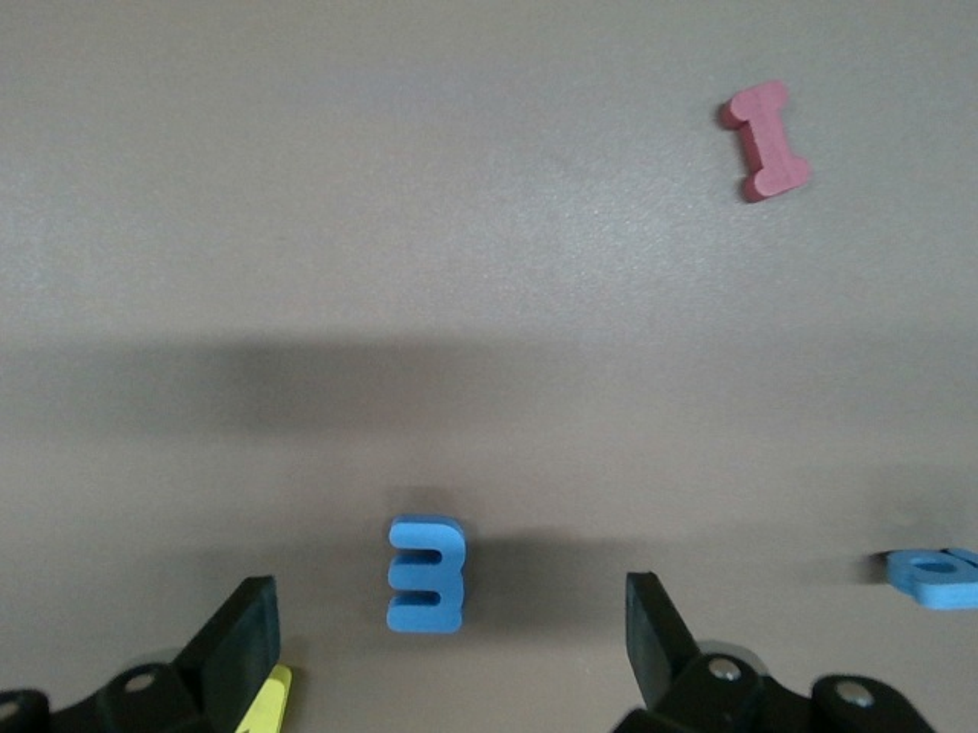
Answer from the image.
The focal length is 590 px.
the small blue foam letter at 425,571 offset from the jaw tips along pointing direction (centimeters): 2.0
